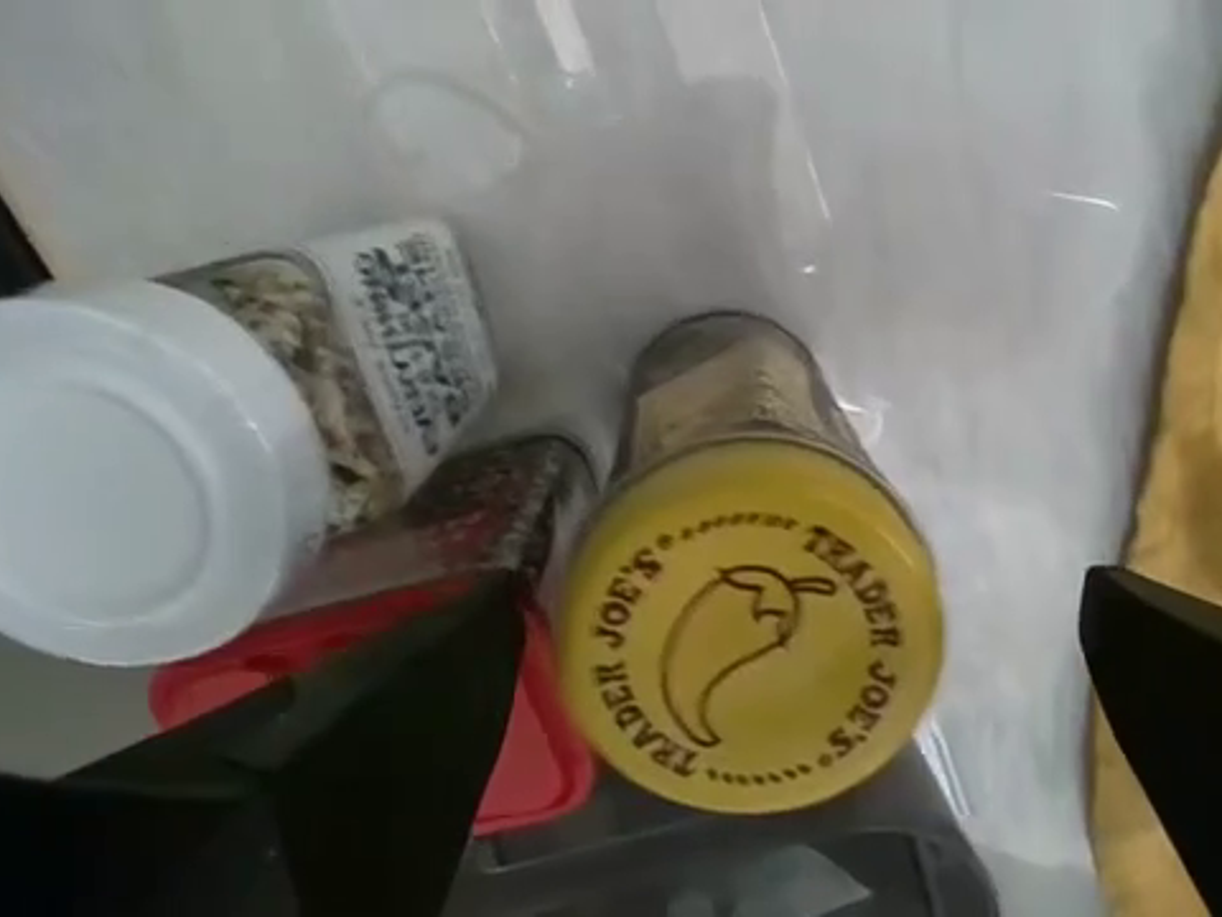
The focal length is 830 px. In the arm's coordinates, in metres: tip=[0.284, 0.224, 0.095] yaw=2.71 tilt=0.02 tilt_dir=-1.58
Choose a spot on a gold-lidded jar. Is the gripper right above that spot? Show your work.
Gold-lidded jar: pixel (744, 635)
Spot straight below the gripper: (813, 603)
Gap right in the picture ≈ -0.009 m
Gap up in the picture ≈ 0.000 m
Picture right, in the arm's axes = (cos(yaw), sin(yaw)) = (cos(2.71), sin(2.71)) = (-0.908, 0.418)
Picture up, in the arm's axes = (-sin(yaw), cos(yaw)) = (-0.418, -0.908)
Move = gap right × picture right + gap up × picture up = -0.009 × (-0.908, 0.418) + 0.000 × (-0.418, -0.908) = (0.008, -0.004) m
Target = tip + move = (0.284, 0.224) + (0.008, -0.004) = (0.292, 0.220) m
Length of the move = √(0.008² + (-0.004)²) = 0.009 m
Lined up (within 0.02 m)? 0.009 < 0.02, so yes
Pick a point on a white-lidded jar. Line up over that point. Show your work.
White-lidded jar: pixel (110, 472)
Spot straight below the gripper: (813, 603)
Gap right in the picture ≈ -0.080 m
Gap up in the picture ≈ 0.021 m
Picture right, in the arm's axes = (cos(yaw), sin(yaw)) = (cos(2.71), sin(2.71)) = (-0.908, 0.418)
Picture up, in the arm's axes = (-sin(yaw), cos(yaw)) = (-0.418, -0.908)
Move = gap right × picture right + gap up × picture up = -0.080 × (-0.908, 0.418) + 0.021 × (-0.418, -0.908) = (0.064, -0.053) m
Target = tip + move = (0.284, 0.224) + (0.064, -0.053) = (0.348, 0.171) m
Length of the move = √(0.064² + (-0.053)²) = 0.083 m
Already lined up (within 0.02 m)? 0.083 ≥ 0.02, so no
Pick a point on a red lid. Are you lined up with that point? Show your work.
Red lid: pixel (535, 752)
Spot straight below the gripper: (813, 603)
Gap right in the picture ≈ -0.043 m
Gap up in the picture ≈ -0.040 m
Picture right, in the arm's axes = (cos(yaw), sin(yaw)) = (cos(2.71), sin(2.71)) = (-0.908, 0.418)
Picture up, in the arm's axes = (-sin(yaw), cos(yaw)) = (-0.418, -0.908)
Move = gap right × picture right + gap up × picture up = -0.043 × (-0.908, 0.418) + (-0.040) × (-0.418, -0.908) = (0.056, 0.018) m
Target = tip + move = (0.284, 0.224) + (0.056, 0.018) = (0.340, 0.242) m
Length of the move = √(0.056² + 0.018²) = 0.059 m
Lined up (within 0.02 m)? 0.059 ≥ 0.02, so no
